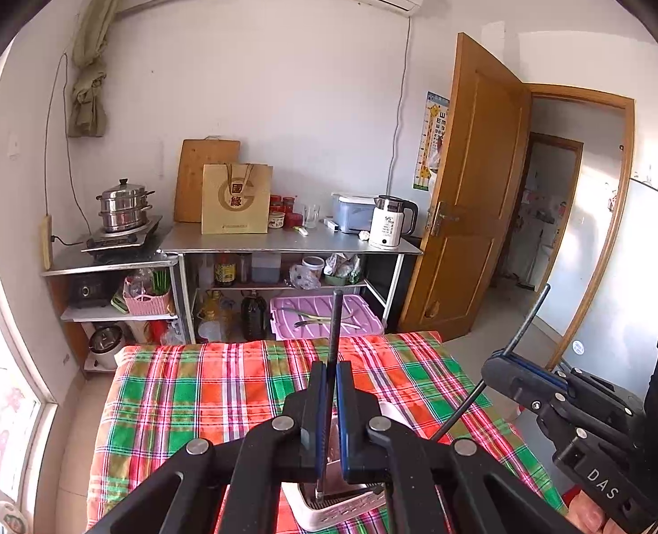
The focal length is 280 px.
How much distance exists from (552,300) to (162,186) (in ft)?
11.117

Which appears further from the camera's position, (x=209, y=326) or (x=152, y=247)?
(x=209, y=326)

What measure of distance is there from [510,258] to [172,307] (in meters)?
3.729

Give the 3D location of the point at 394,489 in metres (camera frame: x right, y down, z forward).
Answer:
(0.016, 0.054, 0.050)

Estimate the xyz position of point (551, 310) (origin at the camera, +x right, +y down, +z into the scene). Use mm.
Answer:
(2301, 380, 2144)

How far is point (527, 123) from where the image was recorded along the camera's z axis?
132.8cm

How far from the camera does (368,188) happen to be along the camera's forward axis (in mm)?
1617

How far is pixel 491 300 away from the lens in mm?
2695

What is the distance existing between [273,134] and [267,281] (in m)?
0.812

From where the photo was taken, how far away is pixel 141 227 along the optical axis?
100.6cm

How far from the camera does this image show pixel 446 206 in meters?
1.300

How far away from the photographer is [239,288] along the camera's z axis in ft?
4.704

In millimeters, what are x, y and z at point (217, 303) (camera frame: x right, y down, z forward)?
(-618, 193, 1432)

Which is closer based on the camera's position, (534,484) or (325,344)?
(534,484)

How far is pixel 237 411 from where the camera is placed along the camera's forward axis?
0.407 meters

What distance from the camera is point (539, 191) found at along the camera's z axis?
112.40 inches

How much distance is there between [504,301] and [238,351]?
3.111 meters

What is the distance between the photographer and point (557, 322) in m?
2.050

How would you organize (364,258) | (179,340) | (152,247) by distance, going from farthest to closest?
(364,258)
(179,340)
(152,247)

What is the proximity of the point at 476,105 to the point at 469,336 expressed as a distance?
1712mm

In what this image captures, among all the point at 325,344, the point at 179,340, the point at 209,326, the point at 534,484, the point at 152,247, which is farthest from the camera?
the point at 209,326

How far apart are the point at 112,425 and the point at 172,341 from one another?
104.2 centimetres
